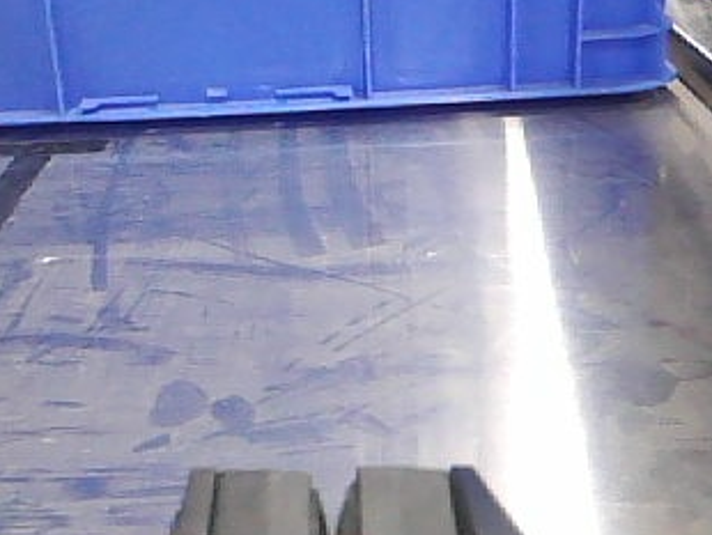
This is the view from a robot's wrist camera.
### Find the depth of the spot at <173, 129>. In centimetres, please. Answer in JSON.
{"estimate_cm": 50.7}

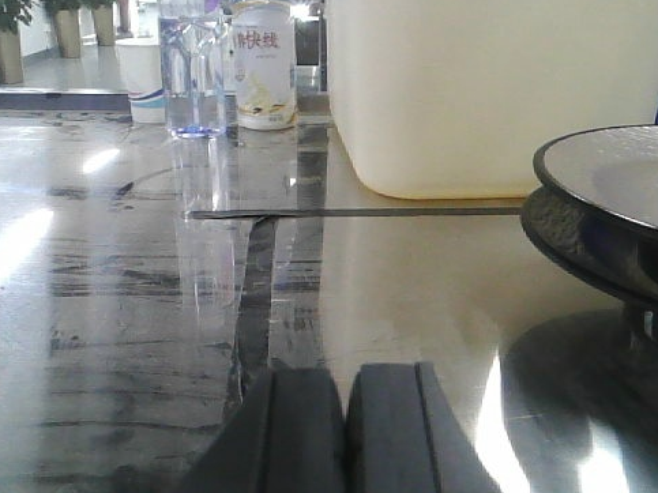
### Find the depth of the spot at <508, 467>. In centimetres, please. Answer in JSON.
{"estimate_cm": 22.6}

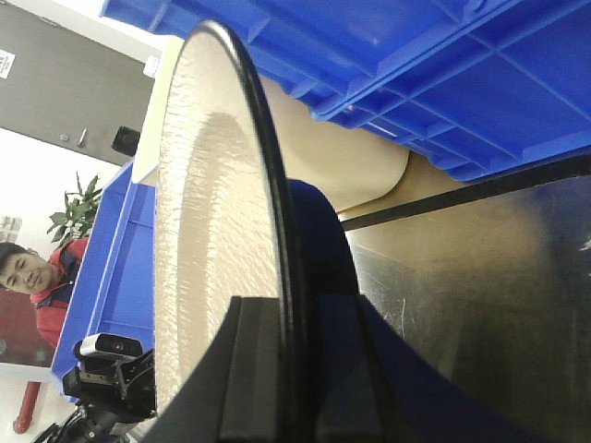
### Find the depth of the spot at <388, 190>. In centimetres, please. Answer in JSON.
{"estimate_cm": 49.2}

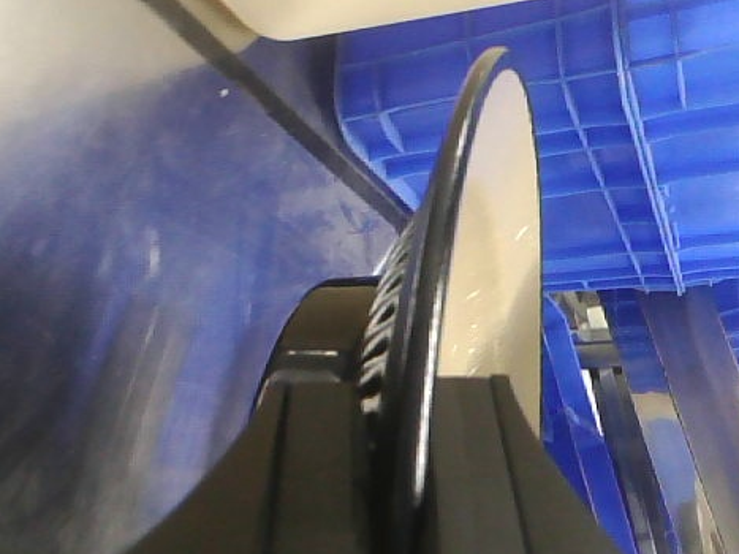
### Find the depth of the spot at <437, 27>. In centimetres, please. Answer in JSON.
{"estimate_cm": 41.1}

